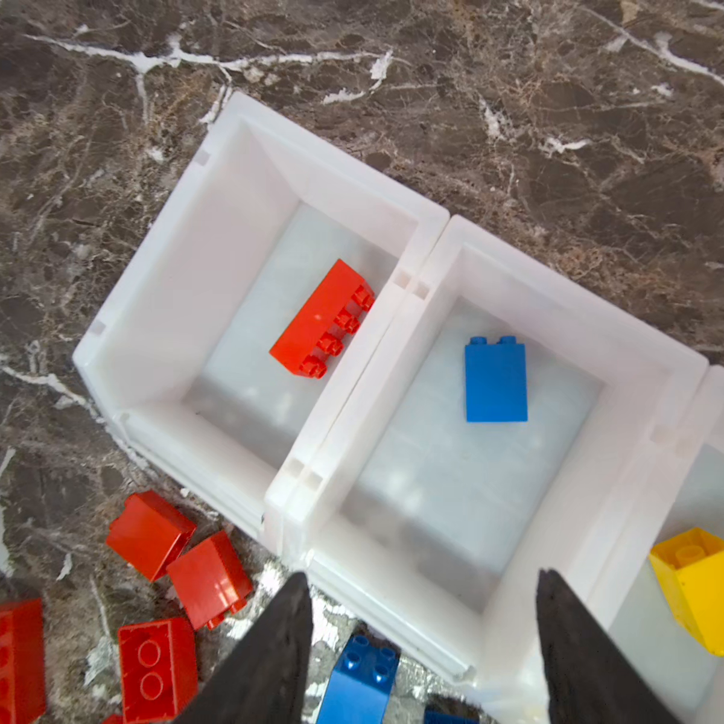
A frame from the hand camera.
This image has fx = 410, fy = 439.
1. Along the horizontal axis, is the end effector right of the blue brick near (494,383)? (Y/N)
N
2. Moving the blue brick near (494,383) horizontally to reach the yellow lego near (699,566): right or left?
right
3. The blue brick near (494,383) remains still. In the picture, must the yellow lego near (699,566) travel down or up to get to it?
up
